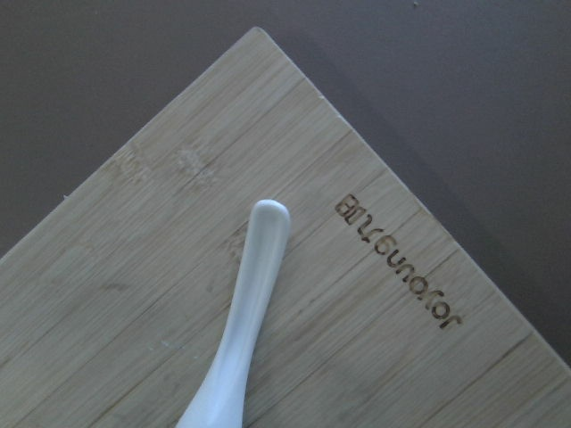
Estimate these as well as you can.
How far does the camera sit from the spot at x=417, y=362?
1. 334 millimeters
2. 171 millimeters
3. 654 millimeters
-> 2. 171 millimeters
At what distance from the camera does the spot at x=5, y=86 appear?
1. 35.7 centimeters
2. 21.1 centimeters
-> 2. 21.1 centimeters
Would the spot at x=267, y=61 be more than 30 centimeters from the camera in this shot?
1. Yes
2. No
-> 2. No
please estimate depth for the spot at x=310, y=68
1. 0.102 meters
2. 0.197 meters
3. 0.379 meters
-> 2. 0.197 meters
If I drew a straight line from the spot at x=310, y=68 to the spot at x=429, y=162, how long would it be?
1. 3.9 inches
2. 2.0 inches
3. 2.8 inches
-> 3. 2.8 inches
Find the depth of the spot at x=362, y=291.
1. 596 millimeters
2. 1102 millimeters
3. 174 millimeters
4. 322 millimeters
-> 3. 174 millimeters
